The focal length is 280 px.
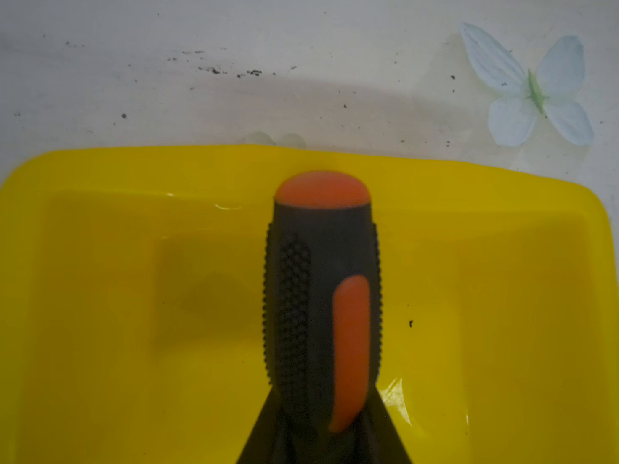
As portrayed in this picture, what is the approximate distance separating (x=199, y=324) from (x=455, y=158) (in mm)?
172

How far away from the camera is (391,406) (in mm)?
146

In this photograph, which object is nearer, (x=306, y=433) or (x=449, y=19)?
(x=306, y=433)

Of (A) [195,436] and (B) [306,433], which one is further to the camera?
(A) [195,436]

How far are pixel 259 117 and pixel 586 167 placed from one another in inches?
8.96

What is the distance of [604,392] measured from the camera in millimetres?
86

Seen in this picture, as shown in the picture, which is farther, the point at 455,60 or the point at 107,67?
the point at 455,60

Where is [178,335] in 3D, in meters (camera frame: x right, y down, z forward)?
(-0.060, 0.045, 0.136)

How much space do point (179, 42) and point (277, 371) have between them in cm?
17.0

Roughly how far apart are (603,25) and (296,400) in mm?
335

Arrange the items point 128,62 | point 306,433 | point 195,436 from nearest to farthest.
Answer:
1. point 306,433
2. point 195,436
3. point 128,62

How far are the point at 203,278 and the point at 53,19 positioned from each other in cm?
14.6

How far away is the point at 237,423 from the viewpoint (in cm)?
13.5

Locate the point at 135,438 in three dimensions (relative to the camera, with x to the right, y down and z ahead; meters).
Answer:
(-0.075, 0.083, 0.127)

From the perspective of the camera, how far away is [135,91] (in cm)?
15.2

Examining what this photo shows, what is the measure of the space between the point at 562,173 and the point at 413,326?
0.496 ft

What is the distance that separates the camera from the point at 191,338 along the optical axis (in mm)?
137

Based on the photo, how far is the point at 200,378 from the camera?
135 millimetres

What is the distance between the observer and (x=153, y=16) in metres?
0.159

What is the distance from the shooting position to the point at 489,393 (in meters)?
0.132

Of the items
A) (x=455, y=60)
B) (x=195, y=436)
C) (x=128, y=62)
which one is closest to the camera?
(x=195, y=436)

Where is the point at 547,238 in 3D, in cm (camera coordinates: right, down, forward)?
(9.2, 0.2, 10.4)

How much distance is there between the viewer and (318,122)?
165 millimetres
